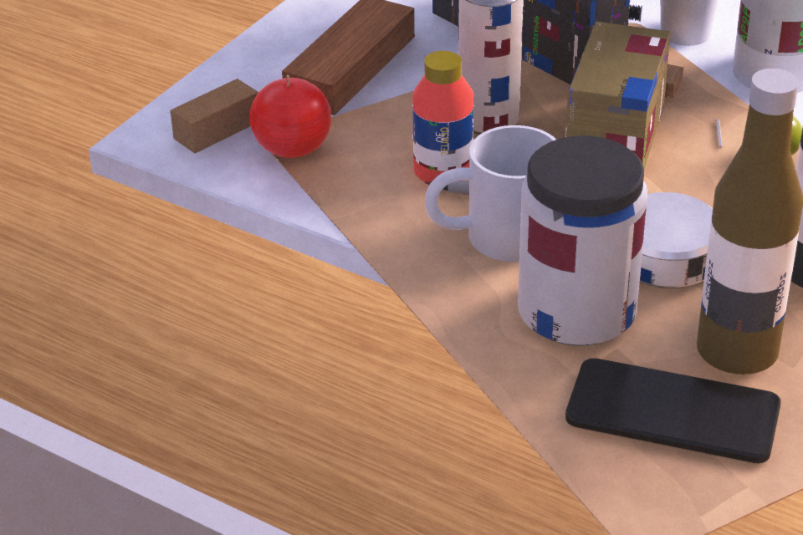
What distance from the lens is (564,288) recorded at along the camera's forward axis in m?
1.231

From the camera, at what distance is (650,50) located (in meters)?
1.440

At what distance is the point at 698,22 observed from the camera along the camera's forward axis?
1579mm

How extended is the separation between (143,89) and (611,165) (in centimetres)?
157.6

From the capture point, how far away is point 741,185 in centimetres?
115.4

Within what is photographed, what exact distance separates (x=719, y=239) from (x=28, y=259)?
4.508 feet

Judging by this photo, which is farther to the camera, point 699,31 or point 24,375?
point 24,375

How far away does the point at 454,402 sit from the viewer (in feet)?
6.933

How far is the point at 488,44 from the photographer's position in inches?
56.04

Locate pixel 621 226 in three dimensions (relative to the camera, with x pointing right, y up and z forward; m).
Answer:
(0.153, 0.029, 1.200)

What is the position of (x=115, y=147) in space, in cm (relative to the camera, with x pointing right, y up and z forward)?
(-24.7, 10.3, 148.3)

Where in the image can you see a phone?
(674, 410)

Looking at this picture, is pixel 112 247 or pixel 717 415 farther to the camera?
pixel 112 247

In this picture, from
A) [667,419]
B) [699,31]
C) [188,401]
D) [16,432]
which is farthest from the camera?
[188,401]

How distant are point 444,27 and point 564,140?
41.9 cm

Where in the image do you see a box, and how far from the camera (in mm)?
(213, 115), 1466 mm

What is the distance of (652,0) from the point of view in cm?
166.3

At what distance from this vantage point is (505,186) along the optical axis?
130.3 cm

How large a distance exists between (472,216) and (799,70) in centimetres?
36.5
